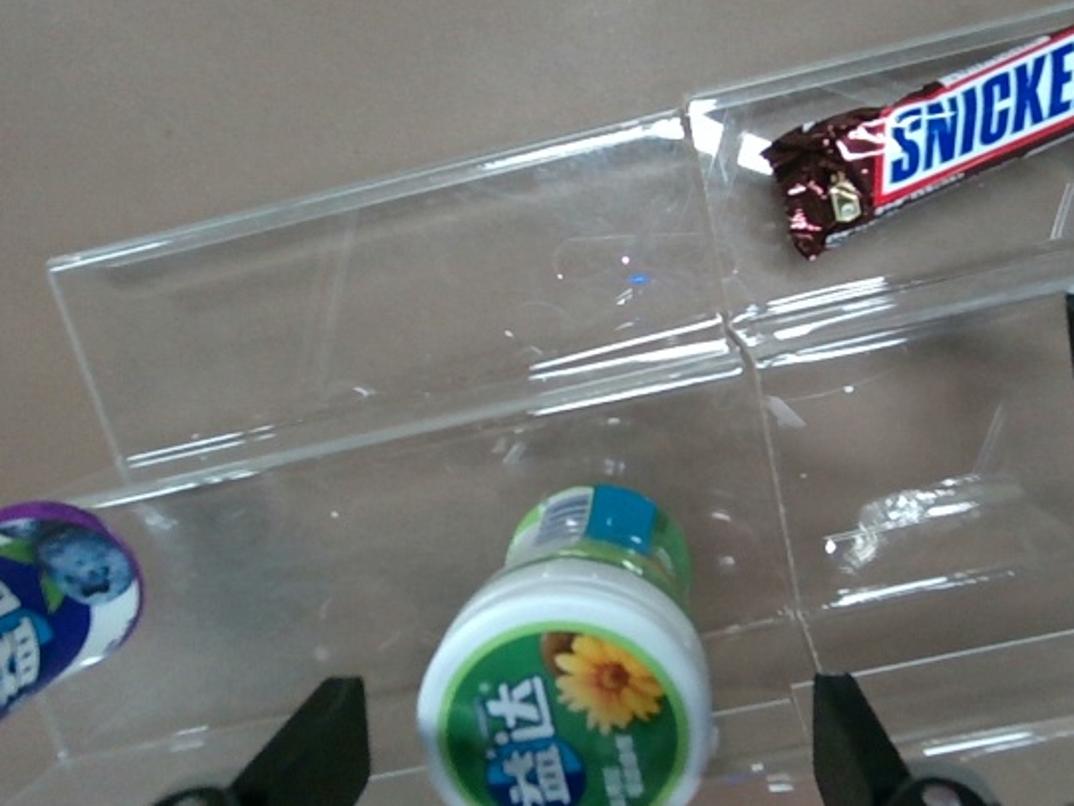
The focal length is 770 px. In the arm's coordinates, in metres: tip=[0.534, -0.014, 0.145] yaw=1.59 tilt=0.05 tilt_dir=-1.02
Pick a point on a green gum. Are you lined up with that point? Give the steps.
Green gum: pixel (569, 673)
Where the gripper would land: (597, 682)
Error right in the image: about -0.003 m
Error up in the image: about 0.011 m
Image right, in the arm's axes = (cos(yaw), sin(yaw)) = (cos(1.59), sin(1.59)) = (-0.019, 1.000)
Image up, in the arm's axes = (-sin(yaw), cos(yaw)) = (-1.000, -0.019)
Move = error right * image right + error up * image up = -0.003 * (-0.019, 1.000) + 0.011 * (-1.000, -0.019) = (-0.011, -0.003) m
New position = tip + move = (0.534, -0.014) + (-0.011, -0.003) = (0.523, -0.017) m
Length of the move = sqrt((-0.011)^2 + (-0.003)^2) = 0.011 m
Lined up (within 0.02 m)? 0.011 < 0.02, so yes
